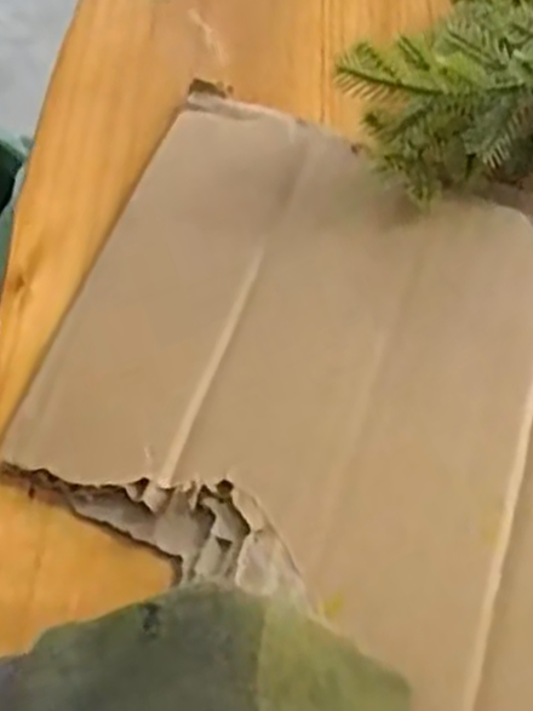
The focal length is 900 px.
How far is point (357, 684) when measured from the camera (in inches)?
7.74

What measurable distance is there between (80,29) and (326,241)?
0.136 metres

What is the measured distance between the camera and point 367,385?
0.820 feet

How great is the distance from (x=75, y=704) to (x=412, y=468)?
99 mm

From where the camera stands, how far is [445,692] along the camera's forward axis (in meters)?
0.215

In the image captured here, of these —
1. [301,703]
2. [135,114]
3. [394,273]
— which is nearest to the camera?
[301,703]

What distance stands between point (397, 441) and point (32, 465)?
0.098 meters

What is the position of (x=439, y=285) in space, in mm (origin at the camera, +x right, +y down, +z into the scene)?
(51, -21, 265)

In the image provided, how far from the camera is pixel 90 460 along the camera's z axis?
247mm

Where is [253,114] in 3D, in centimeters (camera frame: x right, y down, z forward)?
(-0.4, -8.3, 30.4)

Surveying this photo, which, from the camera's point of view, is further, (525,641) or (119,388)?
(119,388)

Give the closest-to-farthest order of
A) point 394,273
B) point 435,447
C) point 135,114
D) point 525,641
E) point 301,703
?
point 301,703, point 525,641, point 435,447, point 394,273, point 135,114

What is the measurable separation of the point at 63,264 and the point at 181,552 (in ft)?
0.327

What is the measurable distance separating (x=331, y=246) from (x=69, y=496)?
0.104 m

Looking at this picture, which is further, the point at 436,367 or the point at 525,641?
the point at 436,367

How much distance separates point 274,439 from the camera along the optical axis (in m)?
0.245

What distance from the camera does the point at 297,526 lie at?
235 mm

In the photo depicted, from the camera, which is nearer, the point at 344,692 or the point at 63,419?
the point at 344,692

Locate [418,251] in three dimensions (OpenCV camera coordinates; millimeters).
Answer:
(46, -32, 271)

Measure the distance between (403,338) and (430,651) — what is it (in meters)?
0.084

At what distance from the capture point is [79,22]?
334 mm

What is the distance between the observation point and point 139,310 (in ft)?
0.889

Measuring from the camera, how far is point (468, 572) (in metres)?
0.226
